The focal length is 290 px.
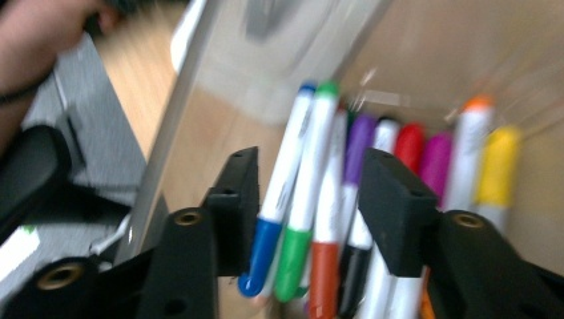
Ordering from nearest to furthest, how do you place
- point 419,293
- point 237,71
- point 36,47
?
point 419,293 → point 237,71 → point 36,47

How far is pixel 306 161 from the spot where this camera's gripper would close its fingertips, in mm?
68

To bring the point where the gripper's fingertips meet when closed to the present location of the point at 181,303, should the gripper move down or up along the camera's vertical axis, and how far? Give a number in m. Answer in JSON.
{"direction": "down", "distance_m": 0.018}

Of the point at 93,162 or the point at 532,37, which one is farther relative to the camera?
the point at 93,162

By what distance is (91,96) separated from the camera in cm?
130.0

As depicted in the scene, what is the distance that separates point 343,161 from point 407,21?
12.5 centimetres

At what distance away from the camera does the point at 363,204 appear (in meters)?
0.101

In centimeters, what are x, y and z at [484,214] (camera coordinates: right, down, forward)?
(11.6, 3.2, 16.3)

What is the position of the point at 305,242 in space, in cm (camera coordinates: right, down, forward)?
(1.5, 5.1, 17.6)

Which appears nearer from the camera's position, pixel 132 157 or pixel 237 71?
pixel 237 71

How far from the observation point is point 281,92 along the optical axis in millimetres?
238

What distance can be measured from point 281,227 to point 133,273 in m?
0.122

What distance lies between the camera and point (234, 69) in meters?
0.259

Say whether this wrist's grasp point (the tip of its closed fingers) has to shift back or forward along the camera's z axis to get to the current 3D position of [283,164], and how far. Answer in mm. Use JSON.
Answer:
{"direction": "forward", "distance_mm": 67}

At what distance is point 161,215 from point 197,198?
0.134ft

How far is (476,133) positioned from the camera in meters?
0.171

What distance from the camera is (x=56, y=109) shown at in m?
1.375

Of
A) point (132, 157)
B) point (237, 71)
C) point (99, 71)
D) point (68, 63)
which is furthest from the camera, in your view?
point (68, 63)

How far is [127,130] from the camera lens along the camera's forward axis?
1.175 metres

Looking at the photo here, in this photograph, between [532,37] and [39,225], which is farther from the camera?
[39,225]

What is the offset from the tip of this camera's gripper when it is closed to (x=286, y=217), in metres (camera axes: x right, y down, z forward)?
(-0.006, 0.030, 0.068)

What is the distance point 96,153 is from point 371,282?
1338mm

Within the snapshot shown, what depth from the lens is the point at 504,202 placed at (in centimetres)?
16.3

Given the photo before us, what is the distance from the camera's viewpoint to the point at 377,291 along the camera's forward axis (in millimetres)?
173

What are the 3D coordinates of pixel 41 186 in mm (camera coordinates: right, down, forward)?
(-268, 31, 320)

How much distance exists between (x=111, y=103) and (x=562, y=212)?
1.429 metres
